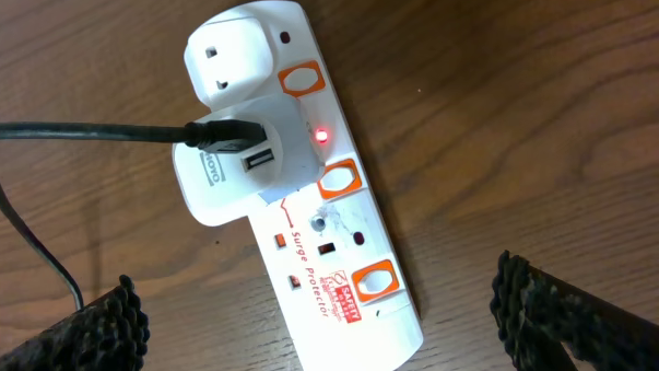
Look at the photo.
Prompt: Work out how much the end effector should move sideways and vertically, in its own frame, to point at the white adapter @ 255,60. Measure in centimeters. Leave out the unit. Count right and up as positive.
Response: [-2.6, 4.9]

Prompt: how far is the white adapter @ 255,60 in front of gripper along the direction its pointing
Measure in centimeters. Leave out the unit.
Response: 11.6

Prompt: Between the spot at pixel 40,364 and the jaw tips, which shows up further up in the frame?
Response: the jaw tips

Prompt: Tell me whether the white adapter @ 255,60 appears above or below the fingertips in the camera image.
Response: above

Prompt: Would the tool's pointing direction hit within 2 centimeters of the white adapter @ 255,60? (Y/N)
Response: N

